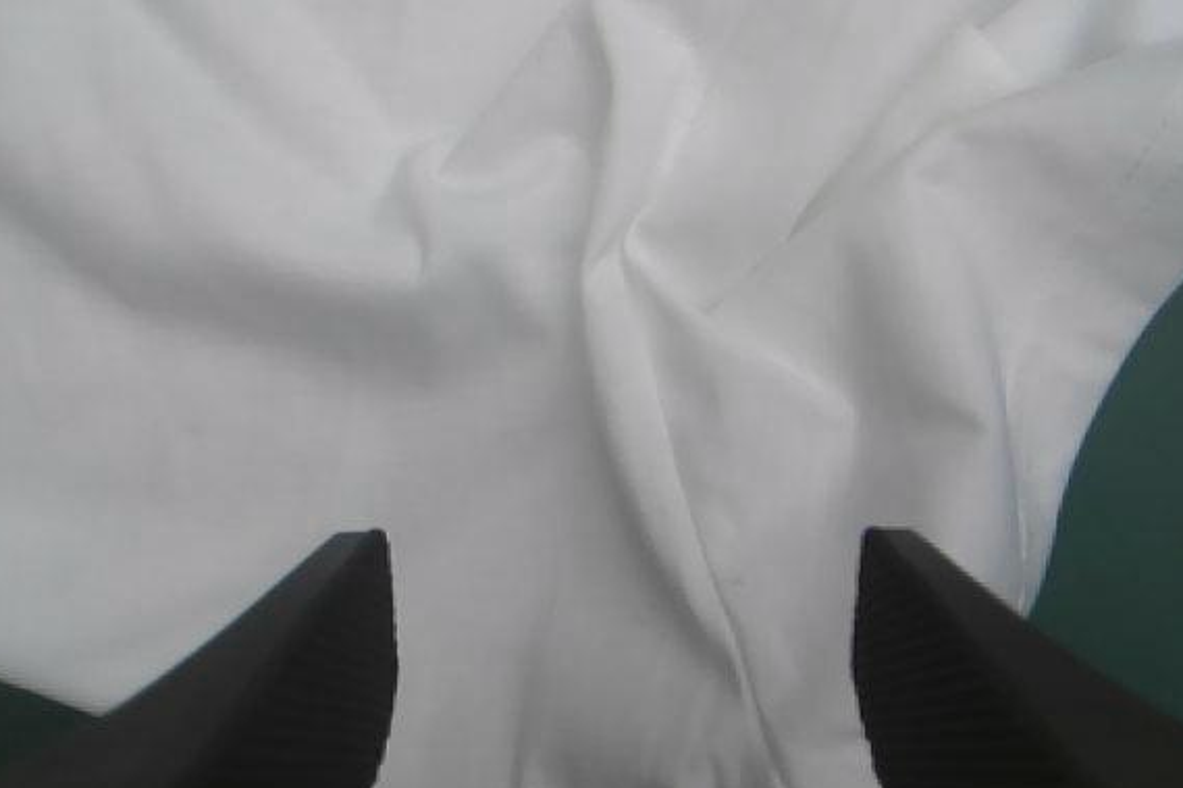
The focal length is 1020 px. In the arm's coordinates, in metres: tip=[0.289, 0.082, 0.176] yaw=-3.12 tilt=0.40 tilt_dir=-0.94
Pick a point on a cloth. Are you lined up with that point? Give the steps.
Cloth: pixel (622, 246)
Spot straight below the gripper: (705, 484)
Error right in the image ≈ -0.021 m
Error up in the image ≈ 0.047 m
Image right, in the arm's axes = (cos(yaw), sin(yaw)) = (cos(-3.12), sin(-3.12)) = (-1.000, -0.022)
Image up, in the arm's axes = (-sin(yaw), cos(yaw)) = (0.022, -1.000)
Move = error right * image right + error up * image up = -0.021 * (-1.000, -0.022) + 0.047 * (0.022, -1.000) = (0.022, -0.047) m
Target = tip + move = (0.289, 0.082) + (0.022, -0.047) = (0.311, 0.035) m
Length of the move = sqrt(0.022^2 + (-0.047)^2) = 0.052 m
Lined up (within 0.02 m)? 0.052 >= 0.02, so no
